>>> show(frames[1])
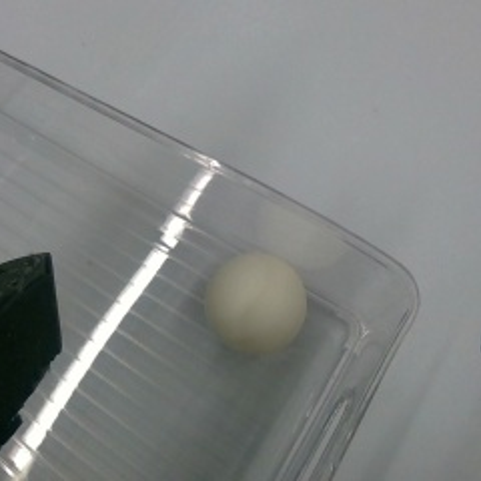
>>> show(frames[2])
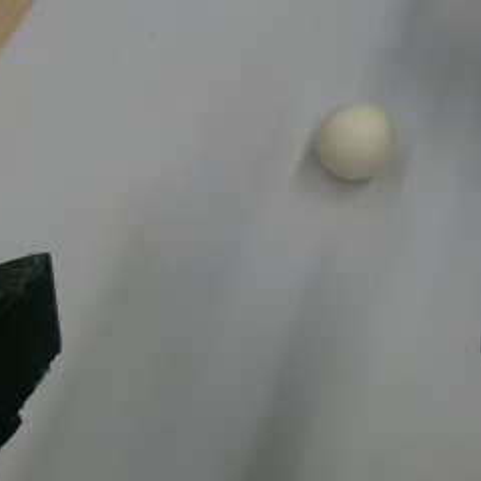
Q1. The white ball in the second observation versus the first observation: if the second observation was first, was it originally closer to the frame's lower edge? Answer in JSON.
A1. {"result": "no"}

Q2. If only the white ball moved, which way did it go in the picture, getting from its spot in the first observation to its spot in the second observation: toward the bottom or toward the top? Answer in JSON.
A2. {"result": "toward the top"}

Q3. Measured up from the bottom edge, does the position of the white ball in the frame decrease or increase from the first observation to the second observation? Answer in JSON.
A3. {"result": "increase"}

